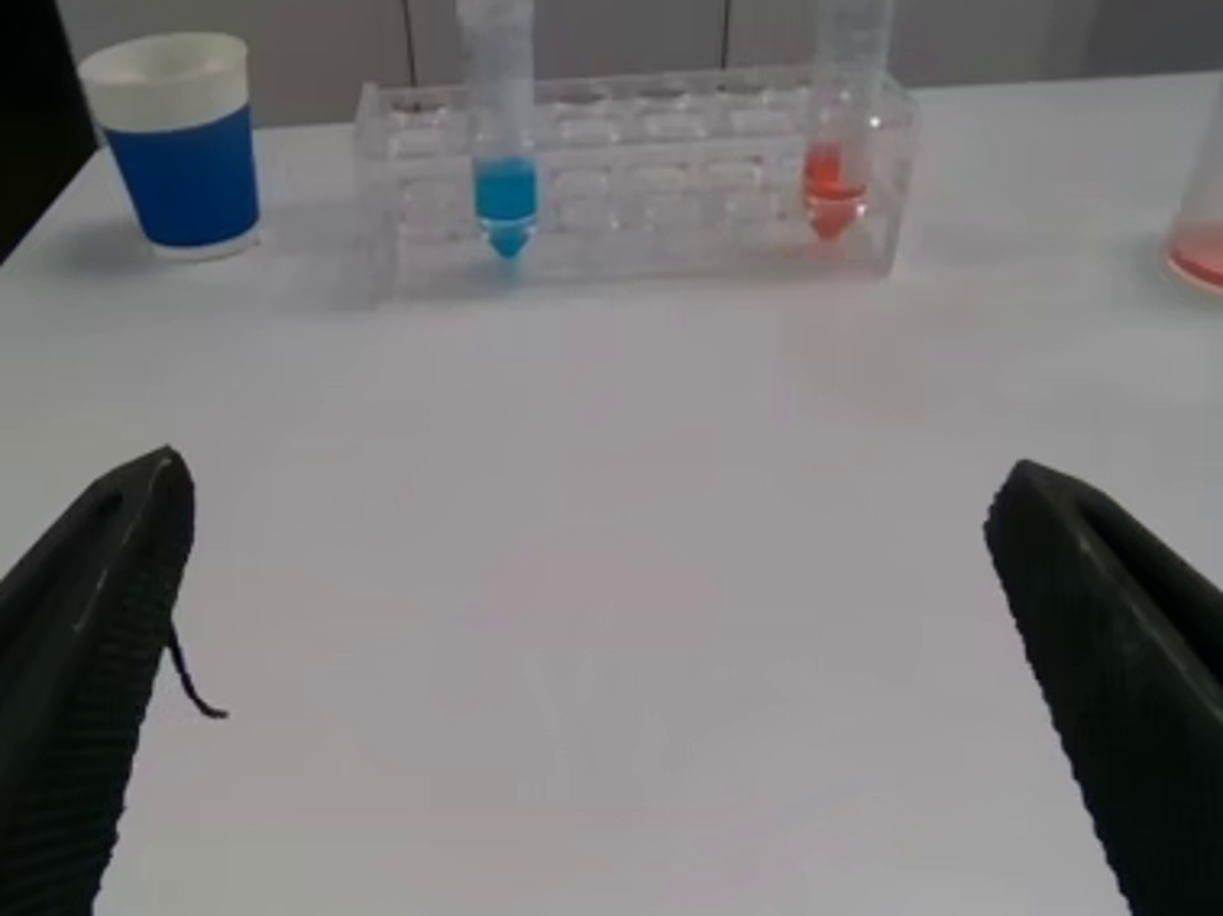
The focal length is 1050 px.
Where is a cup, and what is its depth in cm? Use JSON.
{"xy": [169, 92], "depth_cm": 46.2}
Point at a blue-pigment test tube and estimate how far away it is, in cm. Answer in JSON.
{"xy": [493, 8], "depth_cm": 41.9}
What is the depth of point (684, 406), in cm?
39.9
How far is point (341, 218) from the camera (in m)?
0.553
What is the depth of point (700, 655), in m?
0.301
